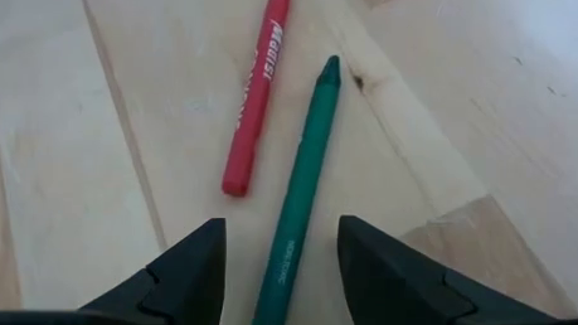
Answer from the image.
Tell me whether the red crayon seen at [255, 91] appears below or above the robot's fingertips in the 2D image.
above
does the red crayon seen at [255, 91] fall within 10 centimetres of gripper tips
yes
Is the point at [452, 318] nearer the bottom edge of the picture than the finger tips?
yes
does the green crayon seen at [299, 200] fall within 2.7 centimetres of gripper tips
yes
